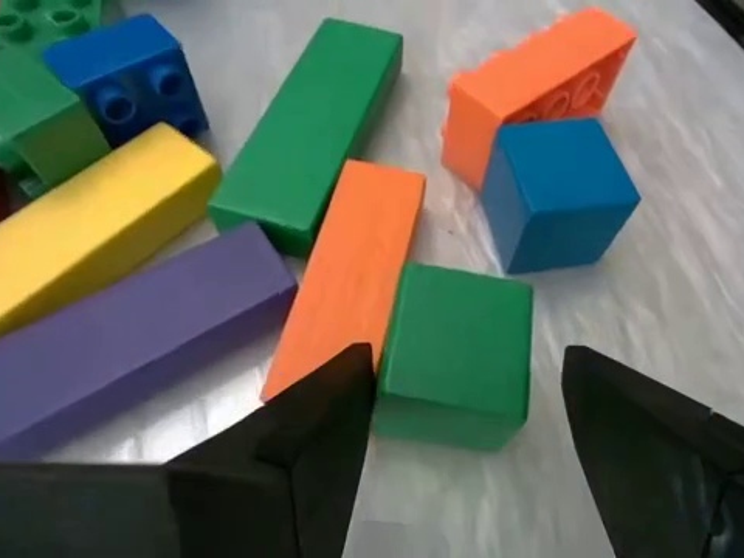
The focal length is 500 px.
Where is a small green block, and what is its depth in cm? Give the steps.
Position in the image: (454, 354)
Edge pixels: (446, 443), (471, 273)
Size in the image = sqrt((471 - 446)^2 + (443 - 273)^2) = 172 px
Physical size: about 3.8 cm
Depth = focal length * physical size / size in the image = 500 * 3.8 / 172 = 11.0 cm
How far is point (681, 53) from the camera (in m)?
0.210
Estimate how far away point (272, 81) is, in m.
0.182
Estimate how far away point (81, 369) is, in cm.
10.8
